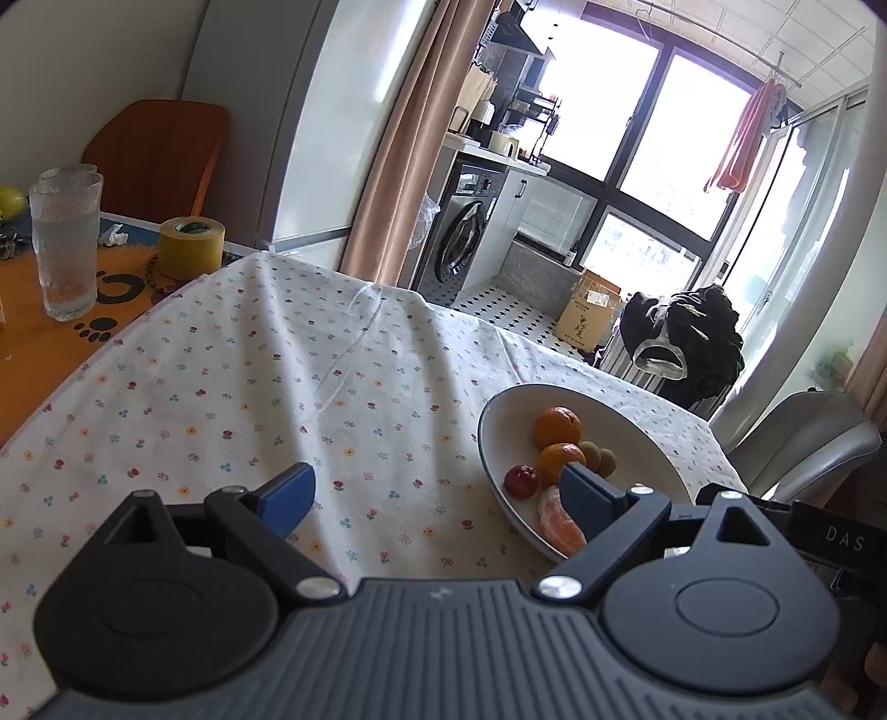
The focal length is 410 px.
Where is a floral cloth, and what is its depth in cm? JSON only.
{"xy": [275, 361], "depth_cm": 30.7}
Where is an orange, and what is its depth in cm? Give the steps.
Pixel: (555, 423)
Endpoints: (533, 431), (580, 422)
Size in the image = √((580 − 533)² + (431 − 422)²) = 48 px
Real size ≈ 4.0 cm
Distance from the camera = focal length × real size / size in the image = 410 × 4.0 / 48 = 34.2 cm
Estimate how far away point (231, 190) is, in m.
0.837
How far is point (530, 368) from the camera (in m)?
0.467
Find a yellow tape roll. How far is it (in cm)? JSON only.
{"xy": [189, 246], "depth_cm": 35.7}
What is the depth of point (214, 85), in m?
0.757
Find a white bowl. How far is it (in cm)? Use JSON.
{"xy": [506, 443], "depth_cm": 31.6}
